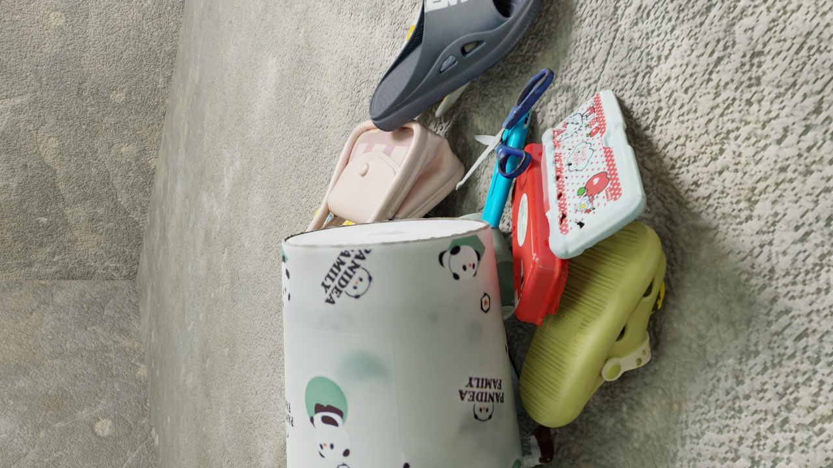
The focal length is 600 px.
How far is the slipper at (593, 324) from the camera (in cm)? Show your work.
Edges: (649, 226), (550, 428)
True size parallel to the image plane: about 19.4 cm
Size in the image = sqrt((649 - 550)^2 + (428 - 226)^2) = 225 px
Depth = focal length * true size / size in the image = 600 * 19.4 / 225 = 51.7 cm
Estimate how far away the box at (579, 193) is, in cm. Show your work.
Edges: (610, 91), (521, 320)
True size parallel to the image plane: about 21.7 cm
Size in the image = sqrt((610 - 521)^2 + (320 - 91)^2) = 246 px
Depth = focal length * true size / size in the image = 600 * 21.7 / 246 = 52.9 cm
